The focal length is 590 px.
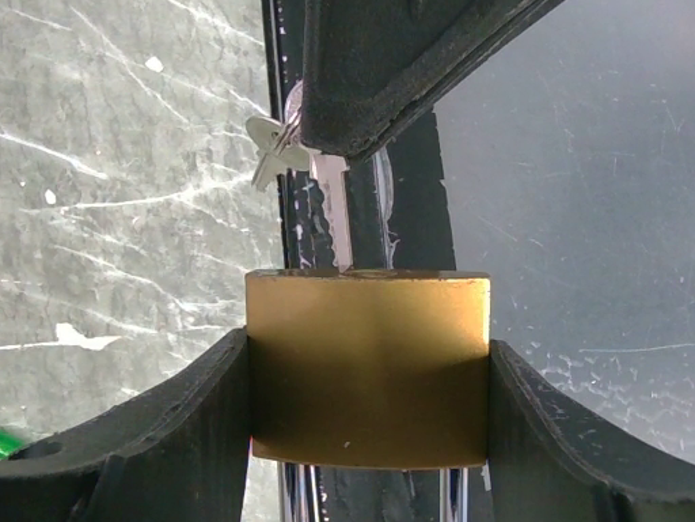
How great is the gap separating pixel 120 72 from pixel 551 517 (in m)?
0.383

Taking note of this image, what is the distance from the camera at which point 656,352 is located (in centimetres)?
48.6

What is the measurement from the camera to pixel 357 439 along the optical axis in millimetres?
132

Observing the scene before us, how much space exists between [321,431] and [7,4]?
359 mm

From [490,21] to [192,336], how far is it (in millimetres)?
302

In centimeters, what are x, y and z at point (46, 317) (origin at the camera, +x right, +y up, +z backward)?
(-16.8, -3.2, -34.5)

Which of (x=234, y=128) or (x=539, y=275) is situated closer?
(x=234, y=128)

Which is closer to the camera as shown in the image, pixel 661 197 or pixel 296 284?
pixel 296 284

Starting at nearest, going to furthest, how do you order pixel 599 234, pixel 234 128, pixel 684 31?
pixel 234 128 → pixel 599 234 → pixel 684 31

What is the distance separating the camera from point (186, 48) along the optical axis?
400 mm

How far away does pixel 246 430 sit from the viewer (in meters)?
0.126

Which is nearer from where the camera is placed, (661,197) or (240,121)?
(240,121)

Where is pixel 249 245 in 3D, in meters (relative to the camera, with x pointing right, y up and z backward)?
(-0.063, 0.010, -0.390)

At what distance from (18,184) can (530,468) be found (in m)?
0.350

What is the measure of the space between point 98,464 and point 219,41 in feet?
1.257

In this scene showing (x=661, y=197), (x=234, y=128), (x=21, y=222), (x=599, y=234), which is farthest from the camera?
(x=661, y=197)

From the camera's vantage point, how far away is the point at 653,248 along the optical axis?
1.661 feet

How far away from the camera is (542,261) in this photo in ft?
1.512

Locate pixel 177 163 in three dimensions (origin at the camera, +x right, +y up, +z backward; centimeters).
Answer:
(-10.6, 6.1, -38.5)

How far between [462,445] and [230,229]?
28.4 centimetres

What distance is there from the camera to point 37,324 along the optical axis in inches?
13.50

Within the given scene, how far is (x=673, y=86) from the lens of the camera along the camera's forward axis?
0.553 metres

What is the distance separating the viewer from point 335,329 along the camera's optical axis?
0.131 m
